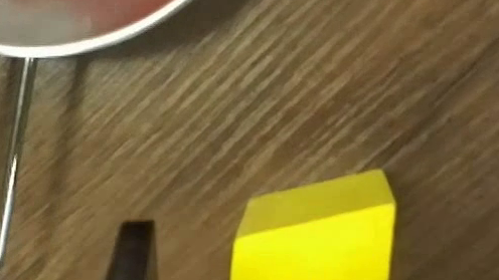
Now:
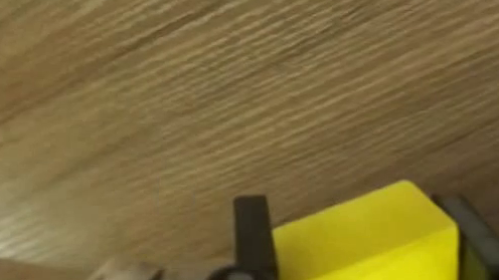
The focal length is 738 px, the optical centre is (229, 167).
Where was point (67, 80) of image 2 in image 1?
hidden
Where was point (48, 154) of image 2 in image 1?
out of view
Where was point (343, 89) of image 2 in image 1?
out of view
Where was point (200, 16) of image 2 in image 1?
[413, 136]
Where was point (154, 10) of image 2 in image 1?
[345, 146]
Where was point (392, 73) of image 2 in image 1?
out of view
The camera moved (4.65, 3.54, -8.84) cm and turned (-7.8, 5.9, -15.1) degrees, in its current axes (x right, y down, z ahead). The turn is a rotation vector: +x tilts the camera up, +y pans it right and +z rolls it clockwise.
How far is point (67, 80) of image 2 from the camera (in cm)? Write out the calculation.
Same point in image 1: hidden, so can't triangulate
Depth ≈ 31.3 cm
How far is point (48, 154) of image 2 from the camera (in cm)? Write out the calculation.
Same point in image 1: out of view, so can't triangulate
Depth ≈ 32.4 cm
